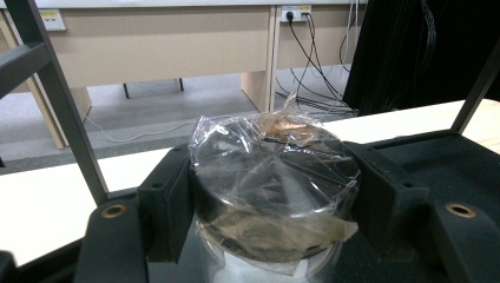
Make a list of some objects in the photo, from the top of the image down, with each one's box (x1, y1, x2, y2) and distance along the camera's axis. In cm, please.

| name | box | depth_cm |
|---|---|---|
| wooden desk | [37, 0, 350, 112] | 122.5 |
| white power outlet | [281, 6, 311, 22] | 138.9 |
| white power outlet | [39, 9, 66, 31] | 110.1 |

